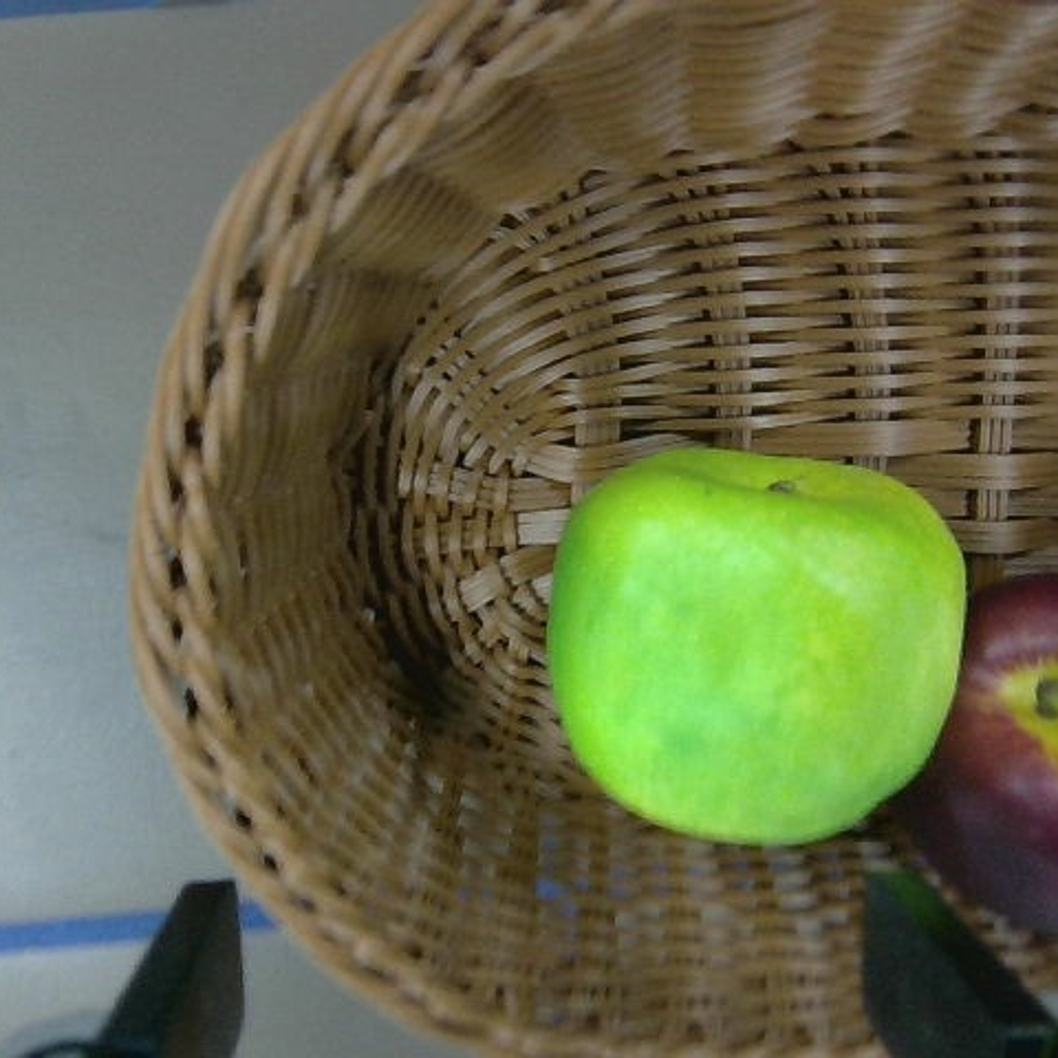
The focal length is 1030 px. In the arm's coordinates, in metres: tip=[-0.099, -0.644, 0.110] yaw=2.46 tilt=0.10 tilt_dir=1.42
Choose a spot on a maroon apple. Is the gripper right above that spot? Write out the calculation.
Maroon apple: at (1034, 805)
Going straight down, the gripper lands at: (497, 682)
Error right in the image ≈ 0.102 m
Error up in the image ≈ -0.006 m
Image right, in the arm's axes = (cos(yaw), sin(yaw)) = (cos(2.46), sin(2.46)) = (-0.777, 0.630)
Image up, in the arm's axes = (-sin(yaw), cos(yaw)) = (-0.630, -0.777)
Move = error right × image right + error up × image up = 0.102 × (-0.777, 0.630) + (-0.006) × (-0.630, -0.777) = (-0.075, 0.069) m
New position = tip + move = (-0.099, -0.644) + (-0.075, 0.069) = (-0.174, -0.575) m
Length of the move = √((-0.075)² + 0.069²) = 0.102 m
Lined up (within 0.02 m)? 0.102 ≥ 0.02, so no
